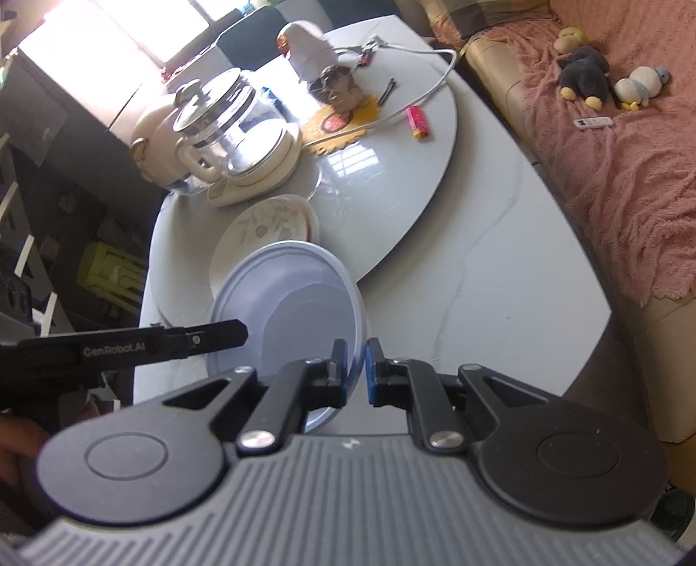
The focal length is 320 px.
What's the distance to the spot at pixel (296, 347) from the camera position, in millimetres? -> 180 mm
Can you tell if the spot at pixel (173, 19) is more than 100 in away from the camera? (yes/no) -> no
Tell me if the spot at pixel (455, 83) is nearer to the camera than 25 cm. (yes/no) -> no
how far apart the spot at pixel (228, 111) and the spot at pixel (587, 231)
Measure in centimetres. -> 92.3 cm
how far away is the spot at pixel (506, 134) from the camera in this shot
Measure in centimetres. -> 43.8 cm
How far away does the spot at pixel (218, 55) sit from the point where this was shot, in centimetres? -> 137.2 cm
